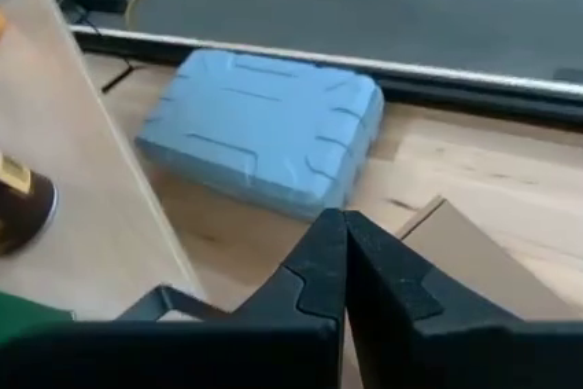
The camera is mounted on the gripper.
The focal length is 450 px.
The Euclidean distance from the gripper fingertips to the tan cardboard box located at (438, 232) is 0.170 metres.
